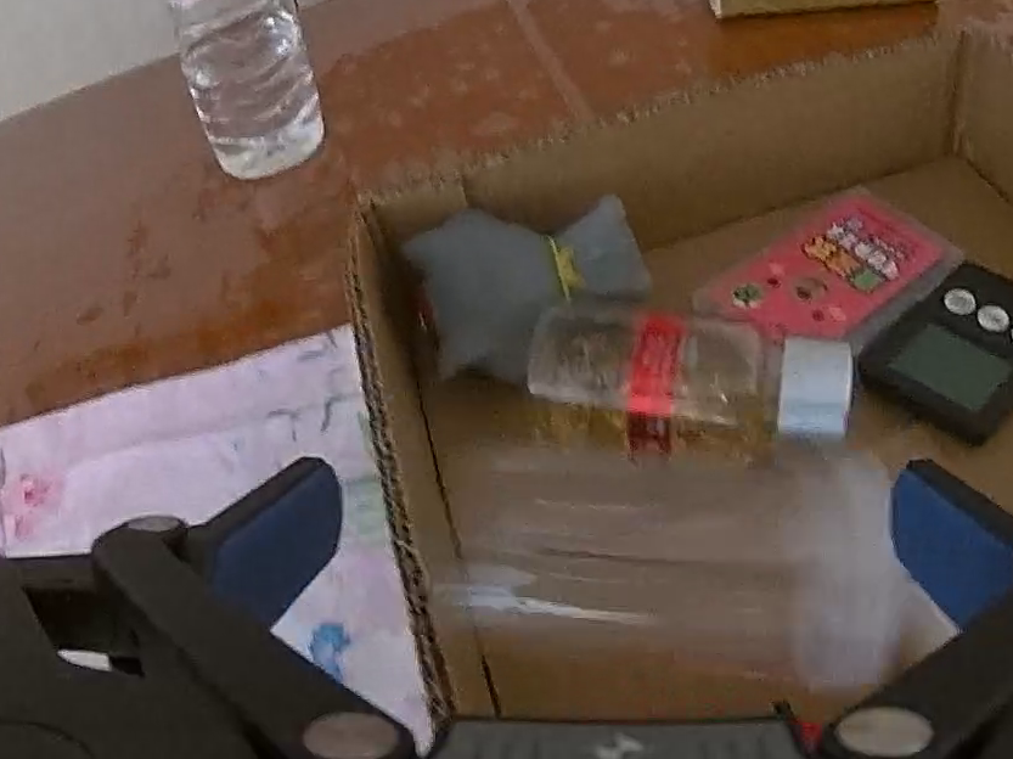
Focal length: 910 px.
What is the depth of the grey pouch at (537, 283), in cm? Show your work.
Real size: about 7.0 cm
Edge pixels: (429, 317), (640, 251)
Size in pixels = sqrt((640 - 429)^2 + (317 - 251)^2) = 221 px
Depth = focal length * real size / size in pixels = 910 * 7.0 / 221 = 28.8 cm
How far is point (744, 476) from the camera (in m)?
0.265
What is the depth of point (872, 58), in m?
0.327
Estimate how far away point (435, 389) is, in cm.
30.1
